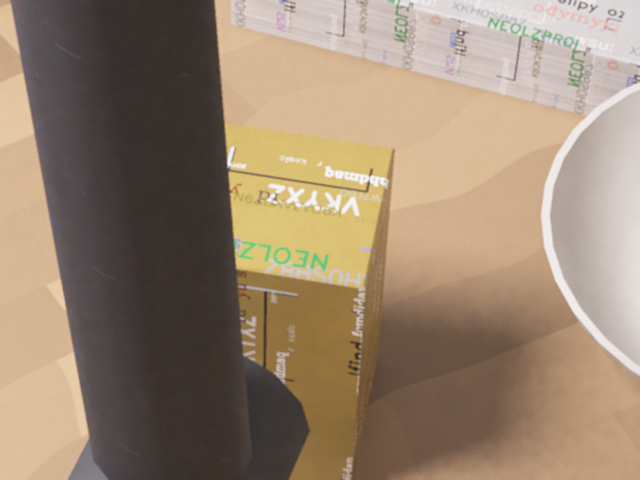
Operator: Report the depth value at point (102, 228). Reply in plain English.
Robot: About 52.0 cm.
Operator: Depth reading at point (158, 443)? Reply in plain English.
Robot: About 58.8 cm from the camera.
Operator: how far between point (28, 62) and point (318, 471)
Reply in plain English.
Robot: Roughly 30.2 cm in a straight line.
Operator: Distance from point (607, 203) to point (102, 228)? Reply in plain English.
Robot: About 35.0 cm.
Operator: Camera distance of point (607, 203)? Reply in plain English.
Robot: Its depth is about 82.7 cm.
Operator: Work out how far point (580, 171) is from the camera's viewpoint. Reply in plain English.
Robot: The camera is 81.5 cm from point (580, 171).
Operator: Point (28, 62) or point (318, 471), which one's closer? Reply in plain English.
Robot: The nearer one is point (28, 62).
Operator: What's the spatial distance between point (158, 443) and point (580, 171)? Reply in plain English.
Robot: 28.3 cm or so.
